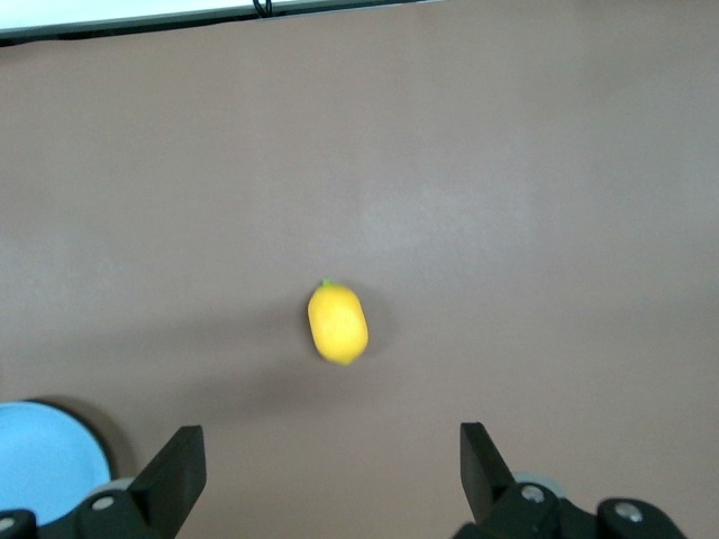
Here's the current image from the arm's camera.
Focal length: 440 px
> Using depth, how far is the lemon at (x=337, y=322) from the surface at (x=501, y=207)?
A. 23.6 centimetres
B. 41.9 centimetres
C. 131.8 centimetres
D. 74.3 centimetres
A.
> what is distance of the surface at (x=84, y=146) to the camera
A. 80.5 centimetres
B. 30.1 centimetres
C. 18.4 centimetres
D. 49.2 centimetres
D.
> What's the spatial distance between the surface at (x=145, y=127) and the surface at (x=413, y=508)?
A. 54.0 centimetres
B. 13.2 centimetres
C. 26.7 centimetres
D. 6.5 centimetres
A.
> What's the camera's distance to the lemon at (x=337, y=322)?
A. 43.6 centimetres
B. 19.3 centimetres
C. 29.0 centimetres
A.
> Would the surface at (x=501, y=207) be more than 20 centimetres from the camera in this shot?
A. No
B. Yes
B.
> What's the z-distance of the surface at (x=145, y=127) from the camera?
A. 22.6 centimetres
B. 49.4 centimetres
B.
